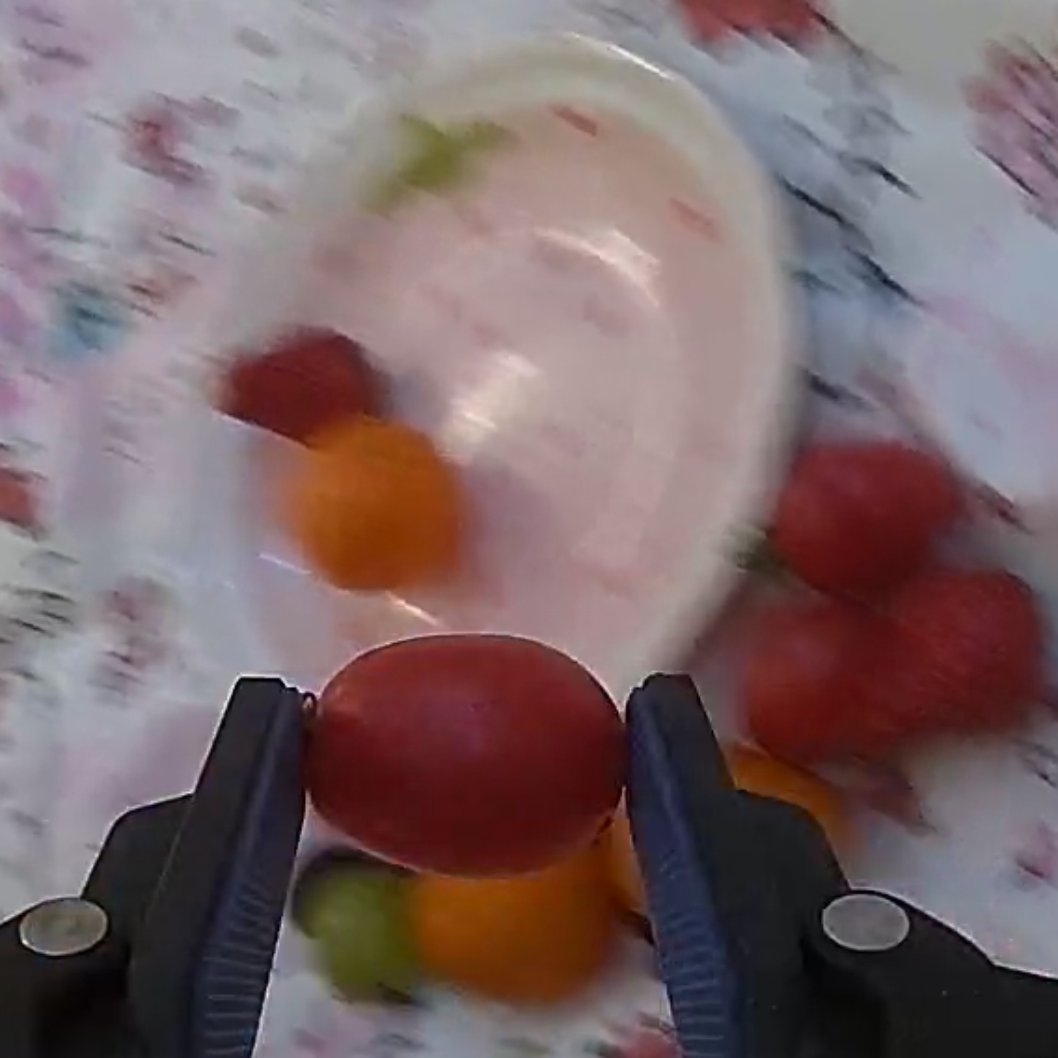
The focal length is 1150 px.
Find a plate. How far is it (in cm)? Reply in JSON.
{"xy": [557, 252], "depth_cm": 30.7}
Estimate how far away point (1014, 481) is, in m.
0.193
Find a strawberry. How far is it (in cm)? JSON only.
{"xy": [298, 386], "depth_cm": 31.7}
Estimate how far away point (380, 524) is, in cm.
28.0
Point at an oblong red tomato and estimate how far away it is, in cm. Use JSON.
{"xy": [464, 757], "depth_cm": 11.2}
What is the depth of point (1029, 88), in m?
0.211
